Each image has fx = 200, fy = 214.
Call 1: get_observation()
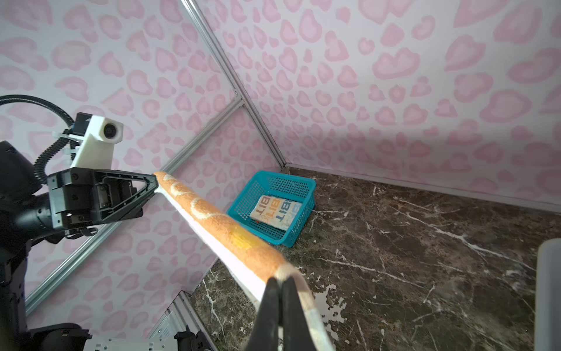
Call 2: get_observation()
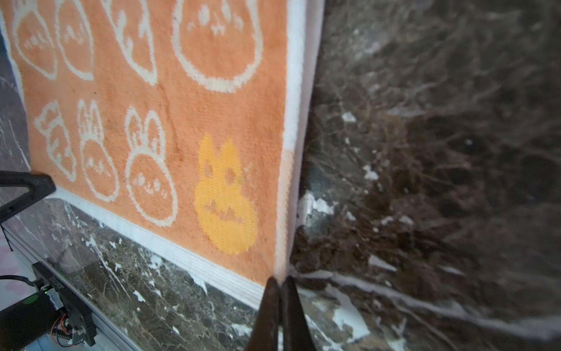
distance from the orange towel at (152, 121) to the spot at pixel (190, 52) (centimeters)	4.7
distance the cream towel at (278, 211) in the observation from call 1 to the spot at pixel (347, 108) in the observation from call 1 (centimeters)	45.3
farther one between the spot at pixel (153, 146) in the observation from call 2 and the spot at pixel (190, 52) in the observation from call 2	spot at pixel (153, 146) in the observation from call 2
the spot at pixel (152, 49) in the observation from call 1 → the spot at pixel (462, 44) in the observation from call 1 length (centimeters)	83.7
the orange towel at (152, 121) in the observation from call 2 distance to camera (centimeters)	11.4
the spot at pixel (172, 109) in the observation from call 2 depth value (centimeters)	10.3
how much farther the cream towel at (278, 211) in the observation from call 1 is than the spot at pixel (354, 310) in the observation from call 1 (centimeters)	32.2
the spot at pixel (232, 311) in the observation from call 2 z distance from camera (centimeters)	13.3
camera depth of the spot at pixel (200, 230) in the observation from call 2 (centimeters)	12.0
